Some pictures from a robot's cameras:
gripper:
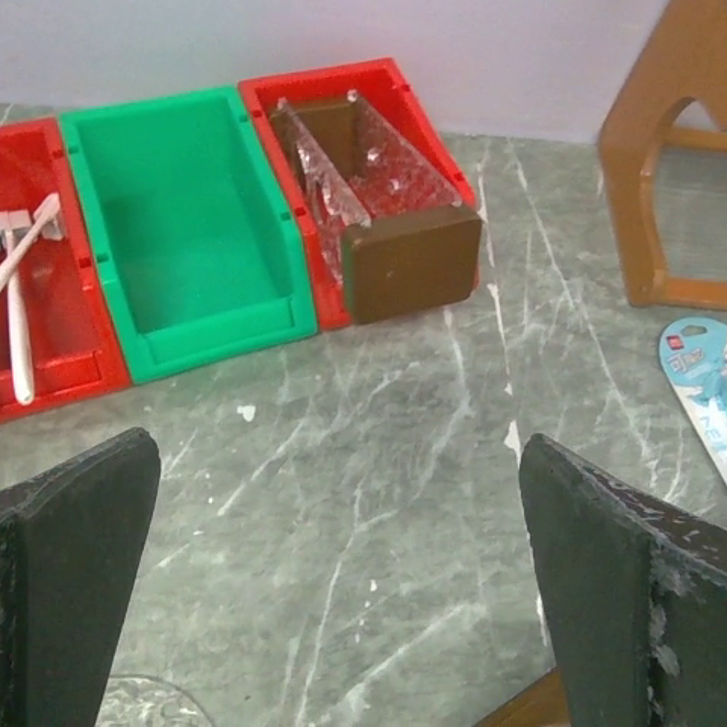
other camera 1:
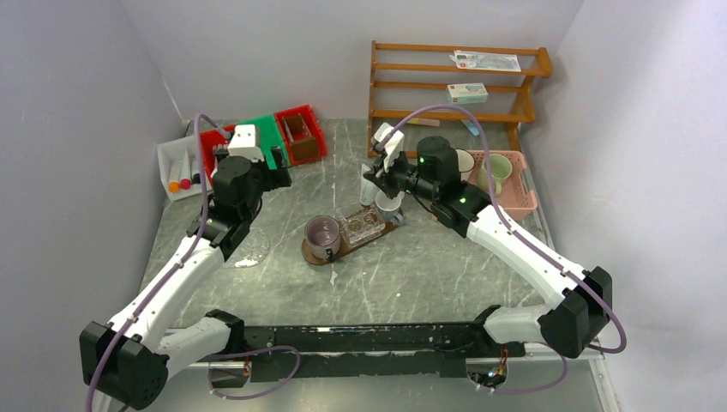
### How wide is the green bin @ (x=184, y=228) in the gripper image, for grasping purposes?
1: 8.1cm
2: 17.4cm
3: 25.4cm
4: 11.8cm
4

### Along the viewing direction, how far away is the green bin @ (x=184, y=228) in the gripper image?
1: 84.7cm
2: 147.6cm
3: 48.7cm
3

